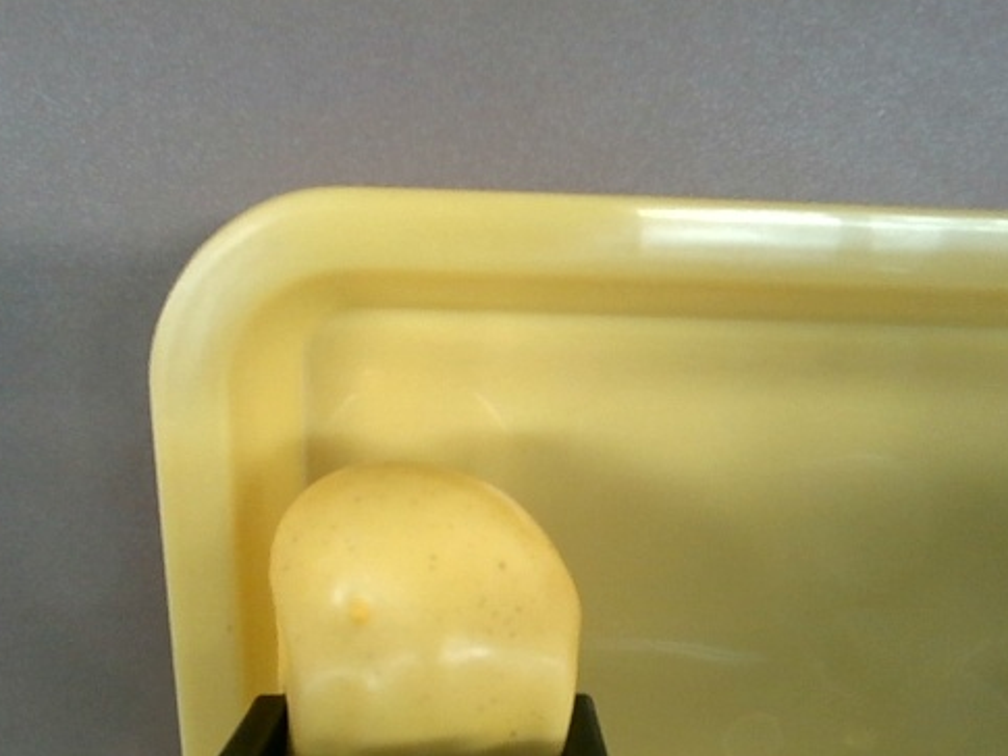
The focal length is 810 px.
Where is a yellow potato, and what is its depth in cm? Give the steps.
Pixel: (422, 599)
Edges: (290, 706), (574, 685)
Size in pixels = √((574 − 290)² + (706 − 685)²) = 285 px
True size ≈ 4.8 cm
Depth = focal length × true size / size in pixels = 810 × 4.8 / 285 = 13.6 cm
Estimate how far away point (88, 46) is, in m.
0.158
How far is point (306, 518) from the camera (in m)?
0.140
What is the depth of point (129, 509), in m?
0.183
